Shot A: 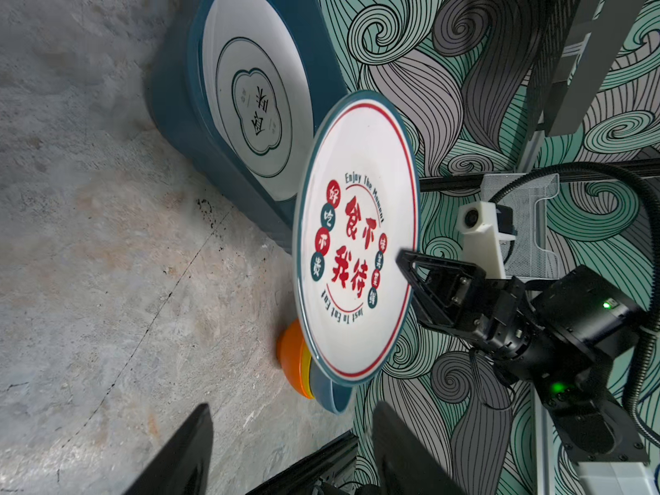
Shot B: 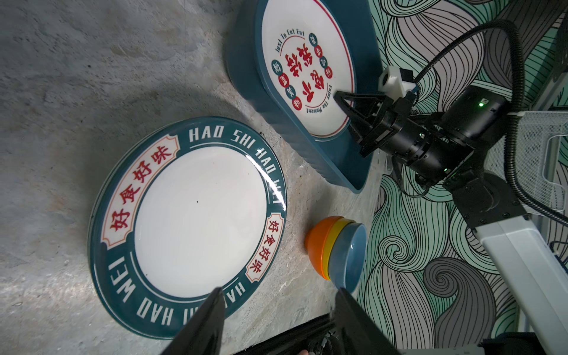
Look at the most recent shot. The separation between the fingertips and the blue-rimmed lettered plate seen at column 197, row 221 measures 14.4 centimetres.
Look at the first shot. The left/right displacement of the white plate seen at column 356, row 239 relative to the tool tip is 5.3 centimetres right.
